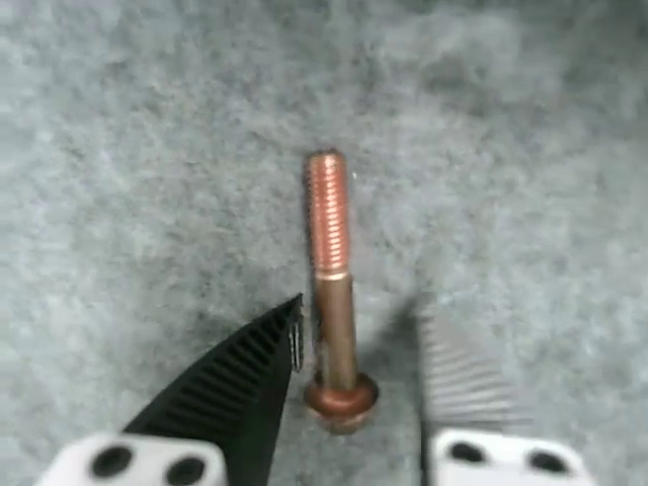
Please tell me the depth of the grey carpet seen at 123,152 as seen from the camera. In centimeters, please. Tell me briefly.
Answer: The grey carpet seen at 123,152 appears at a camera distance of 11.2 centimeters.
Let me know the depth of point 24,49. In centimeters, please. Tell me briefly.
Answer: Seen from the camera, point 24,49 lies at a depth of 10.5 centimeters.
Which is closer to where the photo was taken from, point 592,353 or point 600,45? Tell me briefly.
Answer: For point 592,353 versus point 600,45, closer to the camera is point 600,45.
